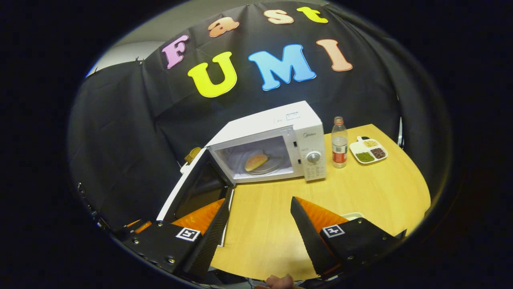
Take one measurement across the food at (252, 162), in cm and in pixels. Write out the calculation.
Actual size ~ 12.0 cm
Edges: (244, 167), (266, 155)
Apparent size = sqrt((266 - 244)**2 + (167 - 155)**2) = 25 px
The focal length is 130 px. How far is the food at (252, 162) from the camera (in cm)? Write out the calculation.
Depth = focal length * actual size / apparent size = 130 * 12.0 / 25 = 62.4 cm
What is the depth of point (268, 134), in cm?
39.0
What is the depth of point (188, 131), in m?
0.84
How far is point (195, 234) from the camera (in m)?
0.06
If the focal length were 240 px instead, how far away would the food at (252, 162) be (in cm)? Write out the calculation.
Depth = focal length * actual size / apparent size = 240 * 12.0 / 25 = 115.2 cm
